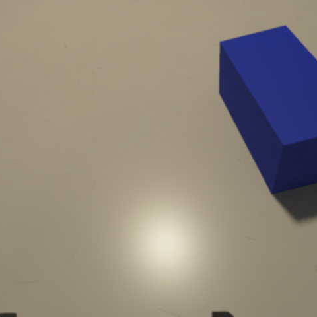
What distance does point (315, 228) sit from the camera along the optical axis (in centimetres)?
19.4

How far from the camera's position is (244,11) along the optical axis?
1.121 feet

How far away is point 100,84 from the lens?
29.9 centimetres

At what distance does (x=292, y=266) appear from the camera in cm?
18.3

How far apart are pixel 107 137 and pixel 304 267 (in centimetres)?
15.5

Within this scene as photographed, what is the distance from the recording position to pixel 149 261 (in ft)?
0.64

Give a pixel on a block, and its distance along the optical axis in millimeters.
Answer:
(289, 109), 190 millimeters

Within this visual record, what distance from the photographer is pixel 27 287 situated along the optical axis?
192 millimetres

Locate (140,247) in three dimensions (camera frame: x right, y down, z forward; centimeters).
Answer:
(-1.0, 5.2, 19.9)

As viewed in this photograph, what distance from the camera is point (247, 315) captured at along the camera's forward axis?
0.559 feet

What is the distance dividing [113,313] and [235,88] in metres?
0.16

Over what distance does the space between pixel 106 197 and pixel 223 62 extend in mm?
123

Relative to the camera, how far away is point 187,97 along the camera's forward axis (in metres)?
0.27

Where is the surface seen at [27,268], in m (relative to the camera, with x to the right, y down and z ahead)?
(-0.077, 0.065, 0.199)
